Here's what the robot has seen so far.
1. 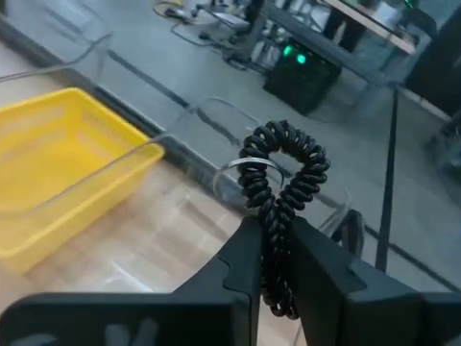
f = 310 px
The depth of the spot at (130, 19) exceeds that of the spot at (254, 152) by 2.39 m.
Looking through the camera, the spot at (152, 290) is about 0.25 m away.
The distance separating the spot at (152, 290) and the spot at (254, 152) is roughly 0.19 m.
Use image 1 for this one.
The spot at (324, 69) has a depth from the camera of 2.36 m.
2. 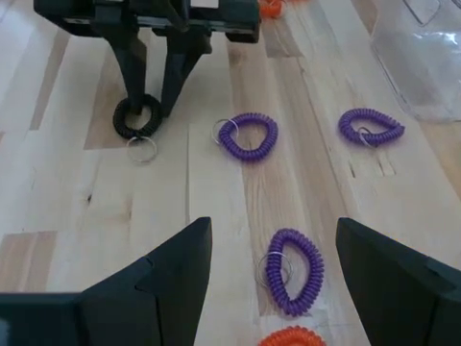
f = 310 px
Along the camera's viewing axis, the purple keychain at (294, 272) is 0.21 m out.
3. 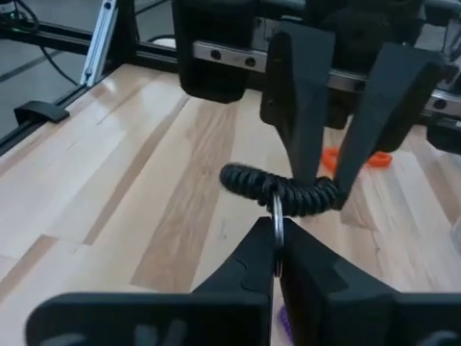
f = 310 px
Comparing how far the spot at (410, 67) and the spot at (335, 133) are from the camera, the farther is the spot at (335, 133).
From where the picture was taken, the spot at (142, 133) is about 0.39 m away.
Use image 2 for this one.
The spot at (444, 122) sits 0.29 m from the camera.
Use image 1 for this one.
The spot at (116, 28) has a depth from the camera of 2.31 m.
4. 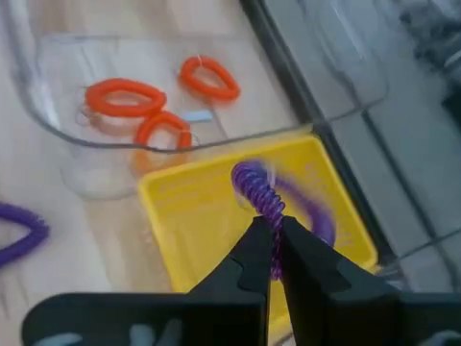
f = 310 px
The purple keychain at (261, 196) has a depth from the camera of 0.10 m.
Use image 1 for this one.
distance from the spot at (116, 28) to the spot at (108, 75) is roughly 0.67 m
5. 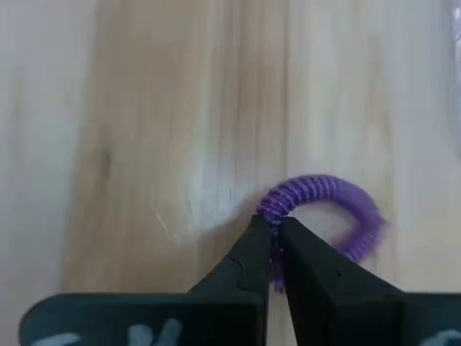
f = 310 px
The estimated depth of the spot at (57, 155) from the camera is 0.10 m.
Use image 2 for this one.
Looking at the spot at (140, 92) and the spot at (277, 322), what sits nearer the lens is the spot at (277, 322).
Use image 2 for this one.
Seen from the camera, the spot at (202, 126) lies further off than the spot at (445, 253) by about 0.07 m.
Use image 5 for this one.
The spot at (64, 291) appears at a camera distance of 0.09 m.
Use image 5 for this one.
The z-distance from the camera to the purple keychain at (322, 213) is 0.11 m.
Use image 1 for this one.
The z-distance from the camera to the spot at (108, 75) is 1.86 m.
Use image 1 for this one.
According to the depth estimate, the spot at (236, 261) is 0.07 m from the camera.
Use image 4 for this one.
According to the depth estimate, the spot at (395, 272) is 0.29 m from the camera.
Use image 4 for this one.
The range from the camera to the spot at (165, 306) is 0.04 m.
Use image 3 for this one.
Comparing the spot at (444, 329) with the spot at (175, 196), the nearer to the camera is the spot at (444, 329).
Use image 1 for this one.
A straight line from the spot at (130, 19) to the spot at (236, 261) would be 2.83 m long.
